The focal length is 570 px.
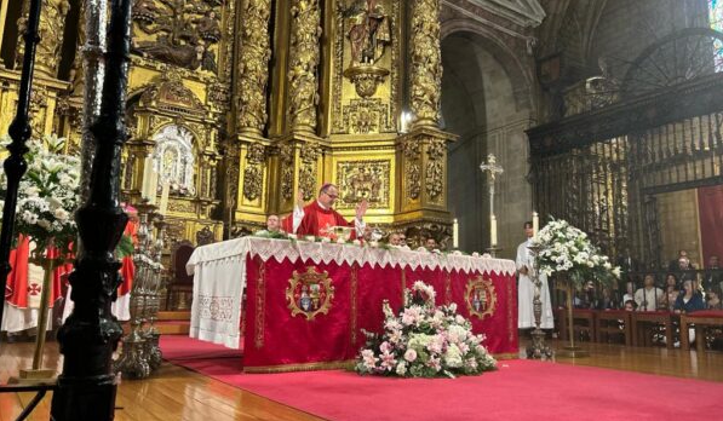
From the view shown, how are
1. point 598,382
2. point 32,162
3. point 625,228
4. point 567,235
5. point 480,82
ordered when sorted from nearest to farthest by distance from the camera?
point 32,162 → point 598,382 → point 567,235 → point 625,228 → point 480,82

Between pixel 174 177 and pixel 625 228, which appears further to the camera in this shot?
pixel 625 228

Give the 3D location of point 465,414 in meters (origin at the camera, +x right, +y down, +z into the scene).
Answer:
(0.63, 1.24, 3.45)

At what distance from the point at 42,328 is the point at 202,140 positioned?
671cm

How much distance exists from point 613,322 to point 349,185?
18.6 ft

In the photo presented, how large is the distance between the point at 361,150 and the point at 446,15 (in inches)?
254

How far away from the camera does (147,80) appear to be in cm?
1007

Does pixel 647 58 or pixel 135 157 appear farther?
pixel 647 58

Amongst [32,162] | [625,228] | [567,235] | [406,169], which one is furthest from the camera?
[625,228]

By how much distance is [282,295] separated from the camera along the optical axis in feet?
17.3

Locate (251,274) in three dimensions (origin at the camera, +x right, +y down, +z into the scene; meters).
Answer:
(-0.99, 0.57, 5.10)

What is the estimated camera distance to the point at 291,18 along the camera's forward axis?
431 inches

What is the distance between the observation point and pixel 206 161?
10.4m

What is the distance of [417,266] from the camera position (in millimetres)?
6208

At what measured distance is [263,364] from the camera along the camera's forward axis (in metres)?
5.06

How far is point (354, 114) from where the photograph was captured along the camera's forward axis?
418 inches

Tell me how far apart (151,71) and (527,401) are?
878 centimetres

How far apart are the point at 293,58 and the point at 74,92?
378cm

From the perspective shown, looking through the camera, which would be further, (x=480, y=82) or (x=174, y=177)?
(x=480, y=82)

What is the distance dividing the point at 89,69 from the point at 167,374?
260 centimetres

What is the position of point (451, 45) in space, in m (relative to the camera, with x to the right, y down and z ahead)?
(2.65, -4.89, 16.80)

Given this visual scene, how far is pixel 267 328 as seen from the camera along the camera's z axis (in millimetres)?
5124

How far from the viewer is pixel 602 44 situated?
58.1ft
